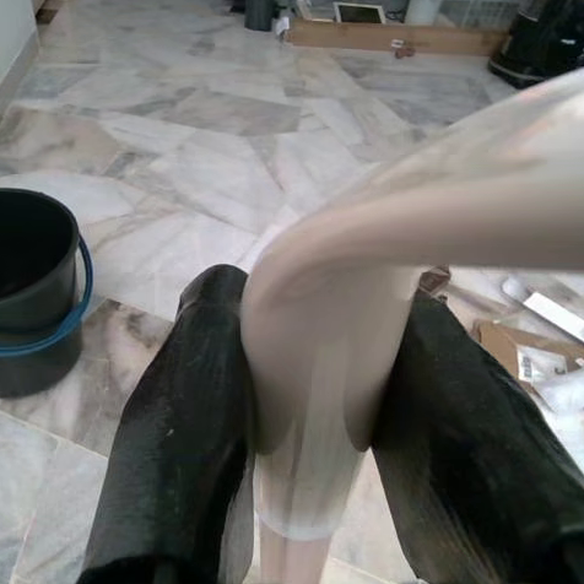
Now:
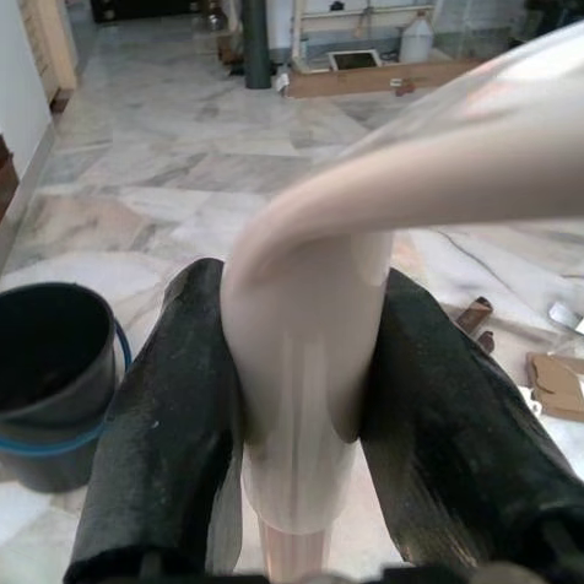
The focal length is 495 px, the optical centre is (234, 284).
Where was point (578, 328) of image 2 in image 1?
[526, 302]
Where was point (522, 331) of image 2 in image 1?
[475, 300]
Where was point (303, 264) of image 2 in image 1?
moved
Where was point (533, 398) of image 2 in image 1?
hidden
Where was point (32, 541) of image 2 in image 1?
out of view
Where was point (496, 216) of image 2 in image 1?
on the gripper
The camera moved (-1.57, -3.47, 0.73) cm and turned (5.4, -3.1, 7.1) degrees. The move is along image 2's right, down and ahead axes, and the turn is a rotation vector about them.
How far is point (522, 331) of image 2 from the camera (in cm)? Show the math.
Same point in image 1: (475, 300)
Lens distortion: small
Corrected for the turn = (475, 300) rotated by (-5.4, 3.1, -7.1) degrees = (513, 315)
Shift in y = 315 - 331 = -16 px
Pixels from centre = 315 - 284 = 31 px
Depth = (focal length * move down - pixels from centre * move ahead) / shift = (495 * (-3.47) - 31 * 0.73) / (-16) = (-1717.65 - 22.63) / (-16) = -1740.28 / (-16) = 108.8 cm
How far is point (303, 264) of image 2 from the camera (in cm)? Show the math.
Same point in image 1: it moved, so can't triangulate
Depth ≈ 5.9 cm
